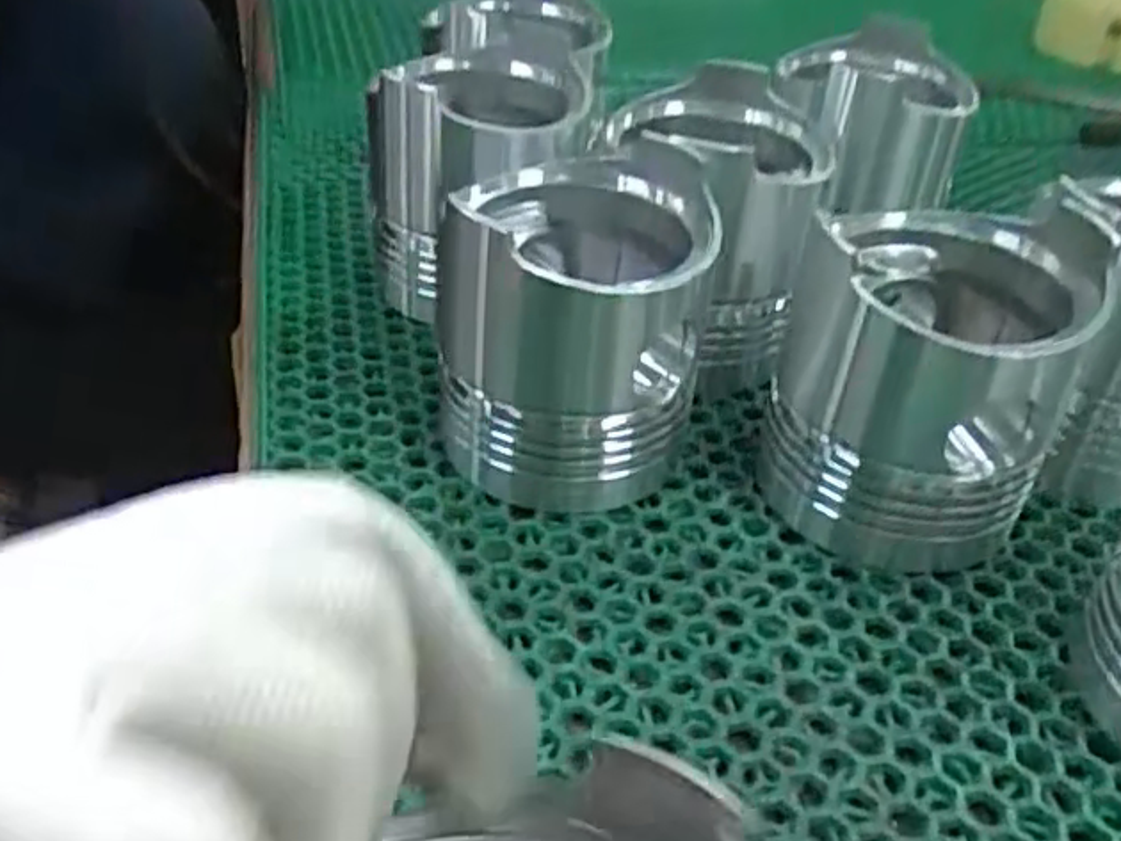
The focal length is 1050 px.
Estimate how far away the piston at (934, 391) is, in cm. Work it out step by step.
Edges: (934, 208), (931, 574)
True span ≈ 11.5 cm
Span in the image = sqrt((934 - 931)^2 + (574 - 208)^2) = 366 px
Depth = focal length * true span / span in the image = 1050 * 11.5 / 366 = 33.0 cm
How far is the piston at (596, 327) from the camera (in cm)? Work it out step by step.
Edges: (591, 152), (591, 512)
True span ≈ 11.6 cm
Span in the image = 512 - 152 = 360 px
Depth = focal length * true span / span in the image = 1050 * 11.6 / 360 = 33.8 cm
